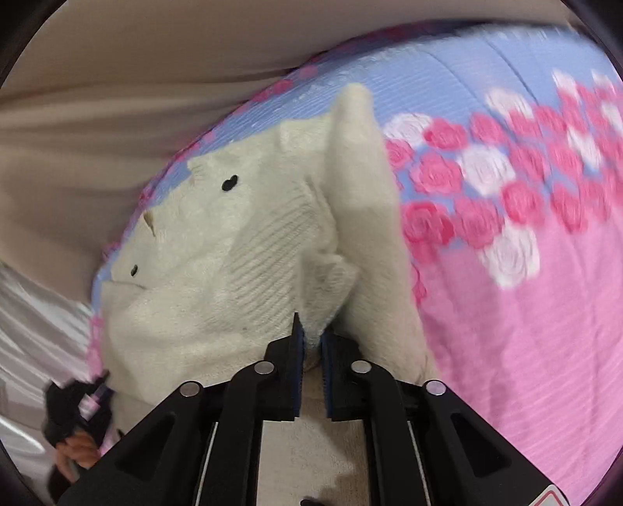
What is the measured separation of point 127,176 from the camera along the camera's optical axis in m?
0.361

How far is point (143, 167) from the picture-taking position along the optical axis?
36.7 centimetres

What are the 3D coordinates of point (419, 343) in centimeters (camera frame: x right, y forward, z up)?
(4.5, 9.0, -3.5)

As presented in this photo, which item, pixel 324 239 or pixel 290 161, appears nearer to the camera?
pixel 324 239

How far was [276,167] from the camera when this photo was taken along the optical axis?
179 mm

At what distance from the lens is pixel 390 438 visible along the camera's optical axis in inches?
1.90

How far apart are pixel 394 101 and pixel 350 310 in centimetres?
17.6

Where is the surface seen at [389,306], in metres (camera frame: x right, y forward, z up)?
(0.032, 0.094, -0.019)

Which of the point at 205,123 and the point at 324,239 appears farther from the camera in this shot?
the point at 205,123

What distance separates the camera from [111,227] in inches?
17.55

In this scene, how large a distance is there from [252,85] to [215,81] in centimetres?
5.8

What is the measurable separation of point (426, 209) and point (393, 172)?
36 millimetres

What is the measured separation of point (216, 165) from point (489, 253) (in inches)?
9.86

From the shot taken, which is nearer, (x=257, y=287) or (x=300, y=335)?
(x=300, y=335)

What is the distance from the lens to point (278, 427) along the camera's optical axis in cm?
12.1

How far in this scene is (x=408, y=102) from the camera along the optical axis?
154 millimetres

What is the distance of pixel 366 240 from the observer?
0.104 meters

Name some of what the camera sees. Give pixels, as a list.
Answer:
- small cream knit cardigan (241, 249)
